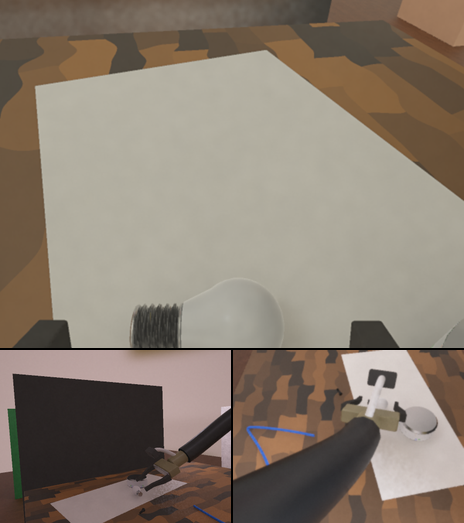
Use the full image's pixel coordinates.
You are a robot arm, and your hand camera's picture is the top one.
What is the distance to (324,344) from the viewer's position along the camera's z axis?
0.133 m

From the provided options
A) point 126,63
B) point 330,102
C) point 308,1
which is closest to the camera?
point 330,102

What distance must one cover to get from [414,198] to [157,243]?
14.8cm

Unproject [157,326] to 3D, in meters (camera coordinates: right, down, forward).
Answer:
(-0.025, 0.051, 0.114)

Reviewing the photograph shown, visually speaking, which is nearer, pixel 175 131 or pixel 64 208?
pixel 64 208

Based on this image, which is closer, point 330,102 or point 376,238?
point 376,238

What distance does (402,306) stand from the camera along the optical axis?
0.146 metres

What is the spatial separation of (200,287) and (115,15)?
0.488 meters

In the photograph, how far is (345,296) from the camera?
0.488 feet

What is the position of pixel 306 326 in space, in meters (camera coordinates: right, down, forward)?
(0.031, 0.063, 0.139)

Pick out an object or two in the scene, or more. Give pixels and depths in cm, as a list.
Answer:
- bulb (212, 323): 11.0 cm

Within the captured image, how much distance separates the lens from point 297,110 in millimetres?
263

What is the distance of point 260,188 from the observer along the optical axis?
197mm

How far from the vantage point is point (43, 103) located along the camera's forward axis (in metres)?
0.259

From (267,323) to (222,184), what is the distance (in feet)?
0.329

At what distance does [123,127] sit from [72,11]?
359 mm

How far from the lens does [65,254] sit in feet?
0.526

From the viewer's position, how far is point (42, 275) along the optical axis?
153mm
